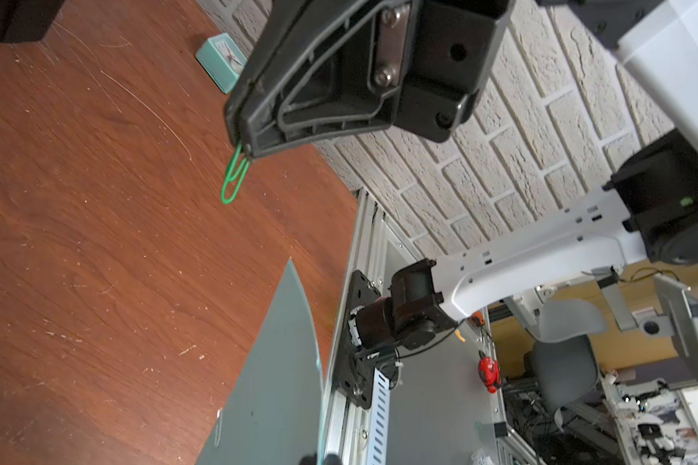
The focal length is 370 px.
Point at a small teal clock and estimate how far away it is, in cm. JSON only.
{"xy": [221, 61], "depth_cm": 49.4}
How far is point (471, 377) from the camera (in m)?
0.799
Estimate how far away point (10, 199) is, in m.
0.275
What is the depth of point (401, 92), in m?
0.165
